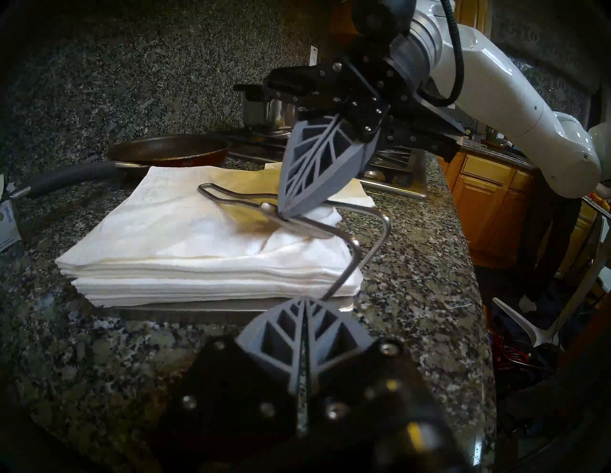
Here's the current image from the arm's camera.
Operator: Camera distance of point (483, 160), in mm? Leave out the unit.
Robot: 1514
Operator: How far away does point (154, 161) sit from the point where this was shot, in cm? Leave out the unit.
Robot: 29.0
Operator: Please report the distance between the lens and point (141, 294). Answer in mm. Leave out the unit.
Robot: 117
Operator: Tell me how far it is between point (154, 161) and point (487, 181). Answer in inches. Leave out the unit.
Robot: 80.0
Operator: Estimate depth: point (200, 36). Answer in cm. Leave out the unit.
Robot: 46.9
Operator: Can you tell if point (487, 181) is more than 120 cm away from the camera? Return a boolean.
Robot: true
